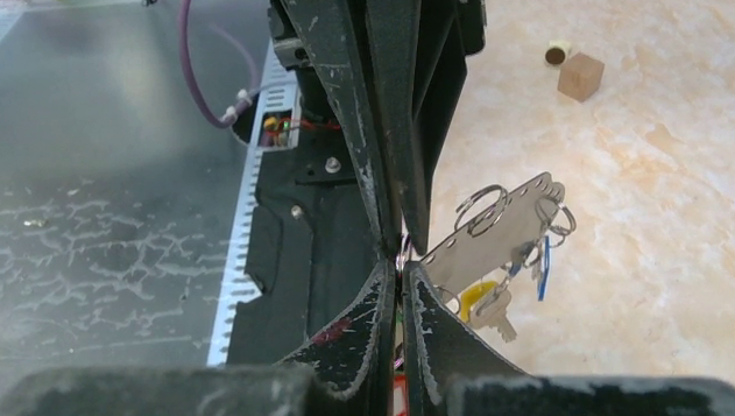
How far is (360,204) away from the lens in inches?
16.62

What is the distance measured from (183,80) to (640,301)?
1.611 ft

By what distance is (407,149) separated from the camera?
13.5 centimetres

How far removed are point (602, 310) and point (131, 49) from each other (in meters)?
0.58

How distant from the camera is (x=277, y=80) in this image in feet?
1.78

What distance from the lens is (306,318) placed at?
0.36 m

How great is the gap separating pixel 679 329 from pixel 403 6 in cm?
31.0

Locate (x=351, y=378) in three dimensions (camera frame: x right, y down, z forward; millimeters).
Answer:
(-2, 24, 70)

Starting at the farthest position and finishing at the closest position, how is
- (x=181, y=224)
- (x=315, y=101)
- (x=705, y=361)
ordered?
(x=315, y=101), (x=181, y=224), (x=705, y=361)

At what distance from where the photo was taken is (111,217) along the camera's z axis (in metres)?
0.45

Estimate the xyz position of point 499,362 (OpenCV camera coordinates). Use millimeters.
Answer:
(21, 24, 78)

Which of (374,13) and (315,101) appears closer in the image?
(374,13)

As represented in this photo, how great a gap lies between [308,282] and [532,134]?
0.24 m

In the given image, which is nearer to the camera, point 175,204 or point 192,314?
point 192,314

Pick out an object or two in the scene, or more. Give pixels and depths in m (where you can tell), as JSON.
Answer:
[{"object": "flat grey metal strip", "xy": [503, 224]}, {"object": "yellow tag", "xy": [475, 295]}, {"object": "blue tag", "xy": [545, 266], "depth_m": 0.358}, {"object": "keys", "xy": [496, 322]}]

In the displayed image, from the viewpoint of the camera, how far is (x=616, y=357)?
316mm

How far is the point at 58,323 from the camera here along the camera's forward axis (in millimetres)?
386

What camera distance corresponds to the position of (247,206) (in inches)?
17.07
